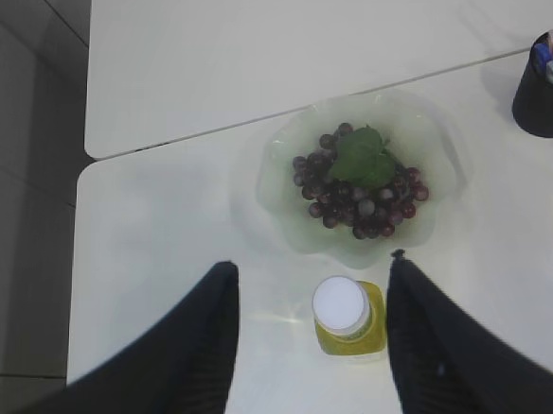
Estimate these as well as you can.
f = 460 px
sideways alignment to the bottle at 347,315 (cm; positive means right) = 2.8
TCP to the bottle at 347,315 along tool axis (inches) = 6.7
